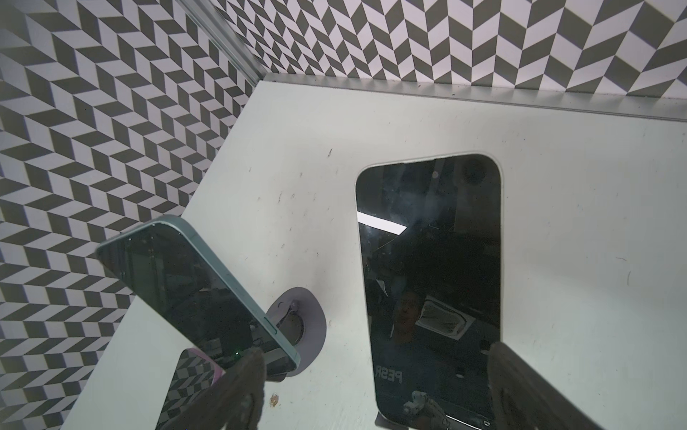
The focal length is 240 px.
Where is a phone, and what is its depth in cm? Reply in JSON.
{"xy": [161, 258], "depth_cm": 14.4}
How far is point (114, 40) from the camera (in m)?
0.346
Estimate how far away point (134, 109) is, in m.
0.383
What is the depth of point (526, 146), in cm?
24.6
